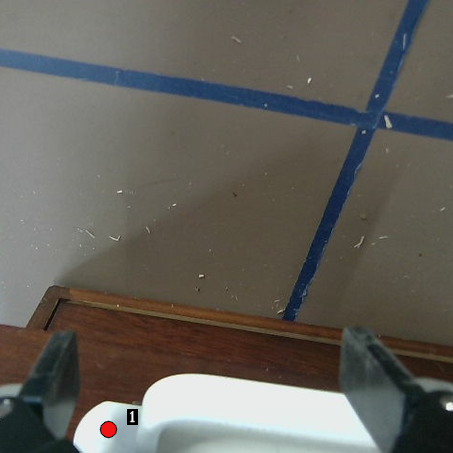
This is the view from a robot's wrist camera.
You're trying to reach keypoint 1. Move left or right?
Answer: Left.
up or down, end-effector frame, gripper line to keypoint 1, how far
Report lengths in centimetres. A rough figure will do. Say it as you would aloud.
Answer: Down by six centimetres.
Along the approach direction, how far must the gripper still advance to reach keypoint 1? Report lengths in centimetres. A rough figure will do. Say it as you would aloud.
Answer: Two centimetres.
